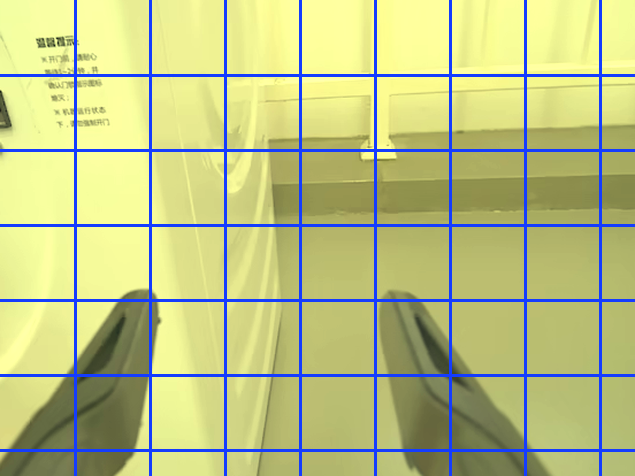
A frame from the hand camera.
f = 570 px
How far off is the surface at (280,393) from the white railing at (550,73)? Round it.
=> Close to 35in.
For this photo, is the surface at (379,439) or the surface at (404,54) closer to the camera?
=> The surface at (379,439), it seems.
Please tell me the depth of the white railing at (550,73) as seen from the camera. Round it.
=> About 48in from the camera.
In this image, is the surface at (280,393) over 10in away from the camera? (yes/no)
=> yes
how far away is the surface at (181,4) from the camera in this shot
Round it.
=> About 14in.
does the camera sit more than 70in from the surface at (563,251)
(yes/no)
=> no
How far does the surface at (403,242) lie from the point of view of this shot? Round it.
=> Close to 44in.
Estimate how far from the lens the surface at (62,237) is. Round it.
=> Depth: 13in.
